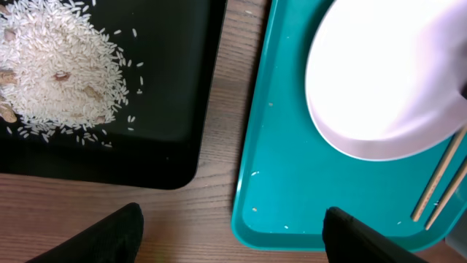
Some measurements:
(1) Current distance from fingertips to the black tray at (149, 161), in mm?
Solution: 168 millimeters
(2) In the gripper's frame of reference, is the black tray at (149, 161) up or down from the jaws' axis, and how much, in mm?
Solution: down by 60 millimeters
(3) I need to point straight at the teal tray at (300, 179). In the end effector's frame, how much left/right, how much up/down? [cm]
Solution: right by 7.7 centimeters and down by 9.7 centimeters
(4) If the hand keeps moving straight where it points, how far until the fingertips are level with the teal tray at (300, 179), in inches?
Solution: 5.9 inches
